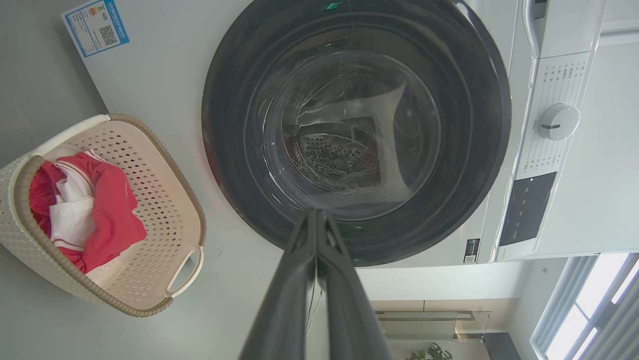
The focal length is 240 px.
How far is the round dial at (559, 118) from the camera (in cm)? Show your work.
True size ≈ 4.9 cm
Opposite edges: (554, 140), (564, 104)
Size in pixels = sqrt((564 - 554)^2 + (140 - 104)^2) = 37 px
Distance from the camera = focal length * true size / size in pixels = 240 * 4.9 / 37 = 31.8 cm
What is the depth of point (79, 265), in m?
0.288
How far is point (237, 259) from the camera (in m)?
0.582
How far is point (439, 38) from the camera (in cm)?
30.7
